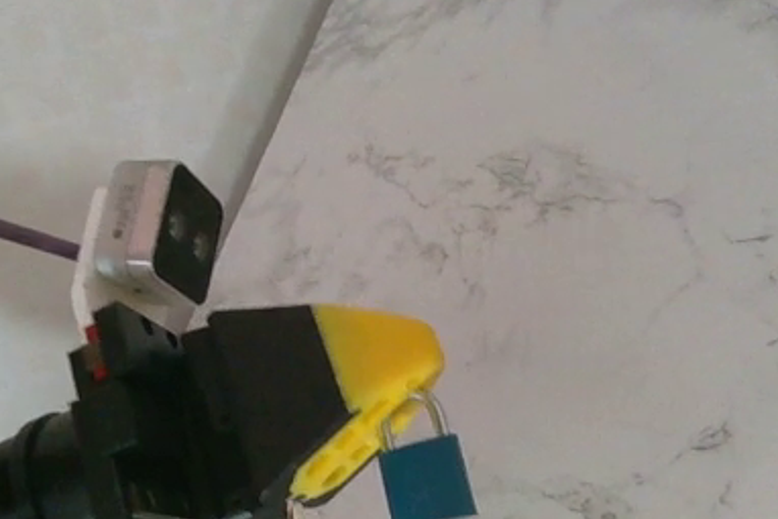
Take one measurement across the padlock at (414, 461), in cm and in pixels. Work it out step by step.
True span ≈ 2.4 cm
Edges: (381, 469), (461, 450)
Apparent span = √((461 - 381)² + (469 - 450)²) = 82 px
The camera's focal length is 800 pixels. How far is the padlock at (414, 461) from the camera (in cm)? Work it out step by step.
Distance from the camera = focal length × true span / apparent span = 800 × 2.4 / 82 = 23.4 cm
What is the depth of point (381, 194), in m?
0.482
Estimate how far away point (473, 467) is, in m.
0.341
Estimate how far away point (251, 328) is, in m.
0.241
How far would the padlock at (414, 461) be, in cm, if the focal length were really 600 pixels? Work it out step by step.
Distance from the camera = focal length × true span / apparent span = 600 × 2.4 / 82 = 17.6 cm
